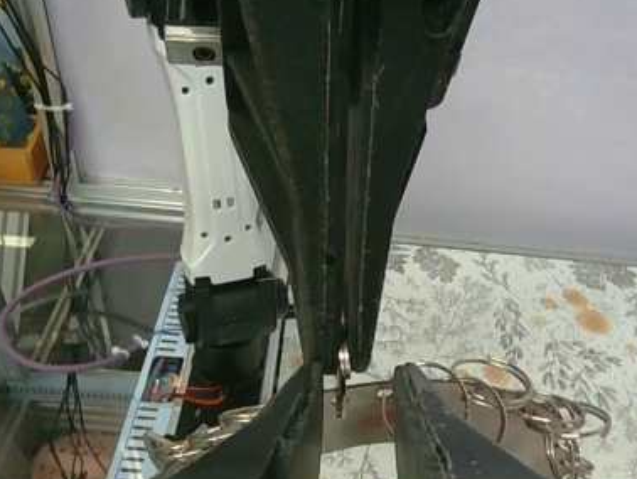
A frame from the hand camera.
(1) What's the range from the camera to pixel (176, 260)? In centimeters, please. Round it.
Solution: roughly 79 cm
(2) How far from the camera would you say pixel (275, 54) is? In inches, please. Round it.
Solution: roughly 5 in
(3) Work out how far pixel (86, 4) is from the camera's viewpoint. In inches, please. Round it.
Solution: roughly 29 in
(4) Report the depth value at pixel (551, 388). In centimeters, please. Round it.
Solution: roughly 67 cm
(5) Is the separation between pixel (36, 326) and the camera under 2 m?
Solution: yes
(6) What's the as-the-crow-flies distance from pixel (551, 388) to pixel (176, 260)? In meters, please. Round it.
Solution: roughly 0.45 m
